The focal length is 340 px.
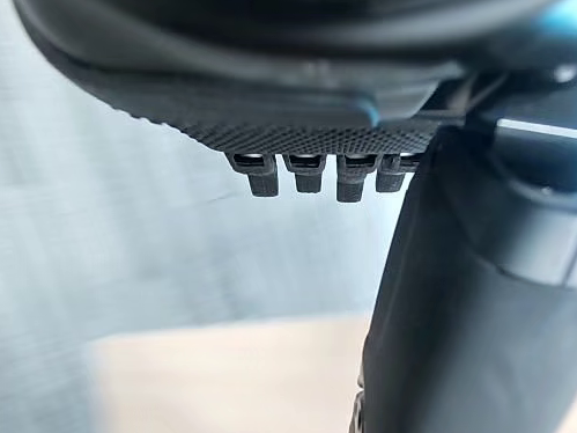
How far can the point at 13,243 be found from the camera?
57.4cm

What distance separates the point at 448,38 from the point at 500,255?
1.06 inches

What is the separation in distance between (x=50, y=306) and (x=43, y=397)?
5.52 inches

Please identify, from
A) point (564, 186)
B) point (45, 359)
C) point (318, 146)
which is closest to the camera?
point (564, 186)

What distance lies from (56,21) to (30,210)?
26.32 inches

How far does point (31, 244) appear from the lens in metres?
0.59

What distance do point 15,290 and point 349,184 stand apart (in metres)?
0.61

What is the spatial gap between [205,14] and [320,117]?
0.81 inches

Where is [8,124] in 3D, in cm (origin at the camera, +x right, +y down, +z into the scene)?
(-43.9, -14.2, 60.9)

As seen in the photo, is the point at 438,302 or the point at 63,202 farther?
the point at 63,202

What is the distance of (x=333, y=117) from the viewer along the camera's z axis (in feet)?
0.18

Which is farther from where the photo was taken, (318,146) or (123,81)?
(318,146)

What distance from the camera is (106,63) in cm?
5.2

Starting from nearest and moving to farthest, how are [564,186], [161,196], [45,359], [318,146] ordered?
[564,186]
[318,146]
[45,359]
[161,196]

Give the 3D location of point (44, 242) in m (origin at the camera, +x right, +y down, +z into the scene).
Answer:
(-0.392, 0.045, 0.602)

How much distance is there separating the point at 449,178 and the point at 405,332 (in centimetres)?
2.3

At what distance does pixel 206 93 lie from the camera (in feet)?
0.18

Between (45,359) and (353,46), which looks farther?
(45,359)

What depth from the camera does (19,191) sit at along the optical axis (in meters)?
0.60

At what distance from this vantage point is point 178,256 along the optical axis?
77.1 centimetres

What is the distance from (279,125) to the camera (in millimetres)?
63

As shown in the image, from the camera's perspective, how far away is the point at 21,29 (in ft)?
2.14

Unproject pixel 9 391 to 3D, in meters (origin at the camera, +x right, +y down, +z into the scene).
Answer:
(-0.408, 0.258, 0.523)
